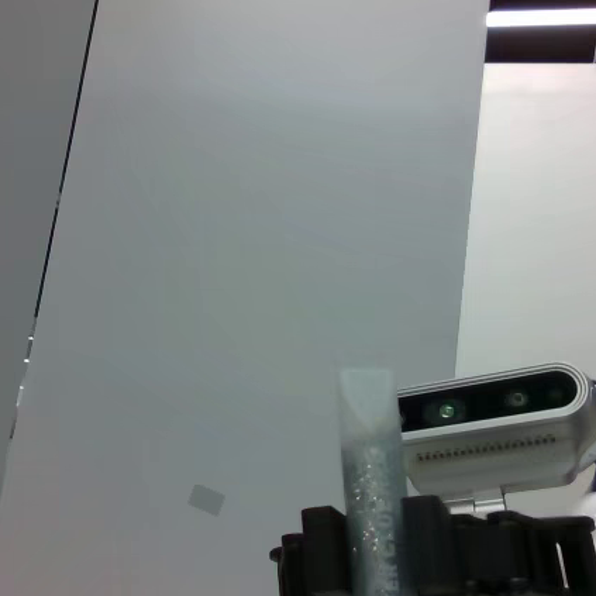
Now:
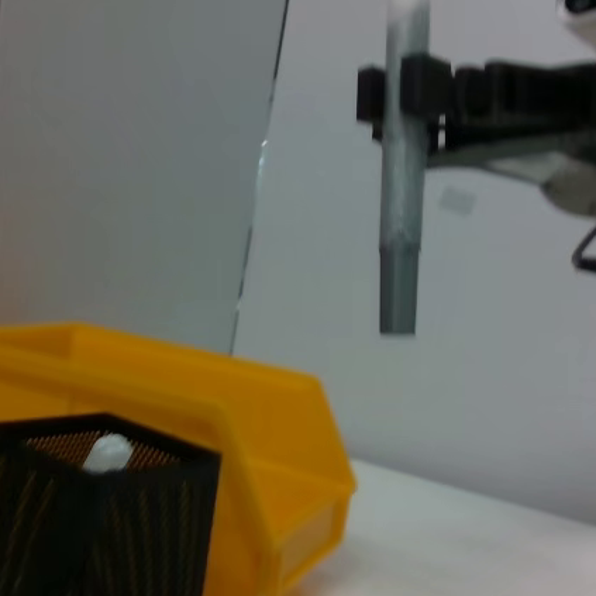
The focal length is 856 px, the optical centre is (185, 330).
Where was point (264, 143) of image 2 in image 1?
[9, 436]
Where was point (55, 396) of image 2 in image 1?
out of view
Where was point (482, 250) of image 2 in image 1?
[233, 557]
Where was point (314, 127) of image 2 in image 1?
[63, 422]
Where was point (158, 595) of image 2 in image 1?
out of view
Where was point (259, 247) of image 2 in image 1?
[0, 551]
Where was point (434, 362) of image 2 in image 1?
out of view
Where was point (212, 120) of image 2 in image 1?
out of view
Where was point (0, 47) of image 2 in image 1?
out of view
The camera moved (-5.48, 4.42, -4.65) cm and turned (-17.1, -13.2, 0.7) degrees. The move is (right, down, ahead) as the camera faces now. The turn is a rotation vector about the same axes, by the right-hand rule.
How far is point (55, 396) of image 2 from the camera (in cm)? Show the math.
Same point in image 1: out of view, so can't triangulate
Depth by eye ≈ 44.8 cm
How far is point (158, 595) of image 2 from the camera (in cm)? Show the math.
Same point in image 1: out of view, so can't triangulate
Depth by eye ≈ 33.5 cm
